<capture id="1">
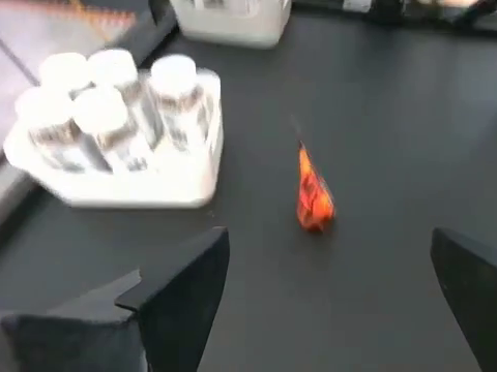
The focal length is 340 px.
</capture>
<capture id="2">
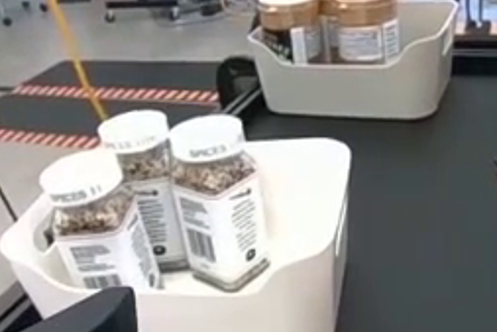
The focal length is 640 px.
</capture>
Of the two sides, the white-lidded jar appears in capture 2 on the left.
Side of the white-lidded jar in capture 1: left.
